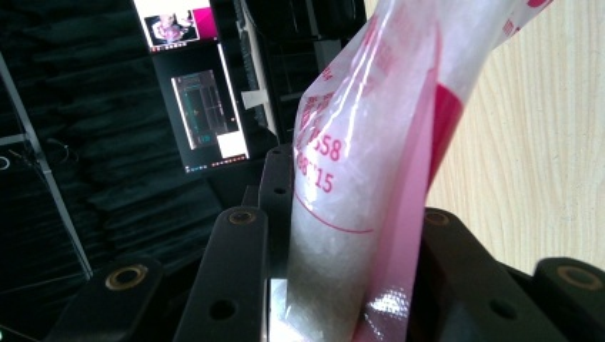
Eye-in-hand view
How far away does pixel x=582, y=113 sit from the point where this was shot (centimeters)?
21.6 cm

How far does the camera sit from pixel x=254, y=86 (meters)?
1.615 m

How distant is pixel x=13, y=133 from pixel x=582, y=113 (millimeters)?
2890 mm

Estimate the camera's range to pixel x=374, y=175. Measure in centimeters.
6.5 cm

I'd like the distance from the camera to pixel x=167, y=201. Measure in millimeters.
2303 mm

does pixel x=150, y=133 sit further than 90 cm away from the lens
Yes

